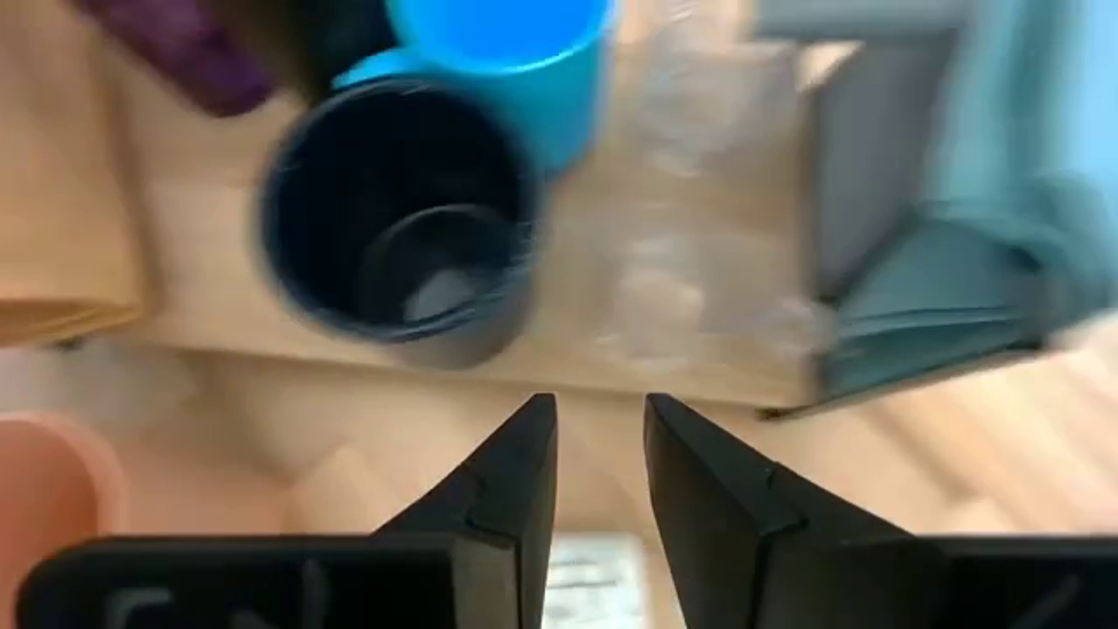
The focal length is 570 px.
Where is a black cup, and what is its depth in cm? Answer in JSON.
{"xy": [402, 203], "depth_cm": 27.4}
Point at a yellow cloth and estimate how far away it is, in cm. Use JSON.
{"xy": [72, 269], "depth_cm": 23.4}
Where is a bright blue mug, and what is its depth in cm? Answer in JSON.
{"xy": [521, 49], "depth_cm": 22.1}
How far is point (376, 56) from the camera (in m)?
0.23
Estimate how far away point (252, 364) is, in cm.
31.8
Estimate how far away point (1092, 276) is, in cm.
12.8
